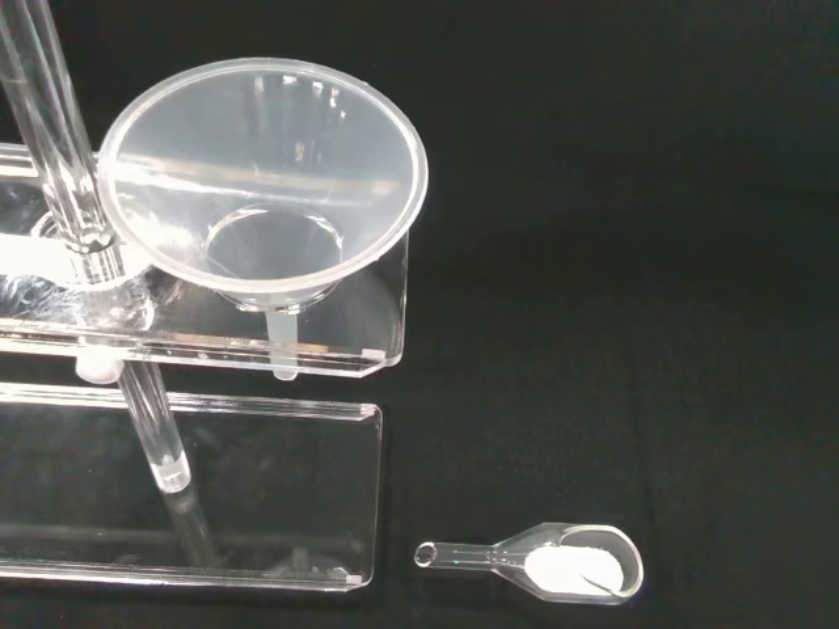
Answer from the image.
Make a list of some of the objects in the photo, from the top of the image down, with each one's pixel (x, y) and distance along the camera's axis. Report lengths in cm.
1. clear plastic funnel: [262, 184], 25.3 cm
2. clear acrylic funnel stand: [257, 214], 25.0 cm
3. glass weighing scoop: [555, 562], 38.0 cm
4. white powder: [555, 569], 37.9 cm

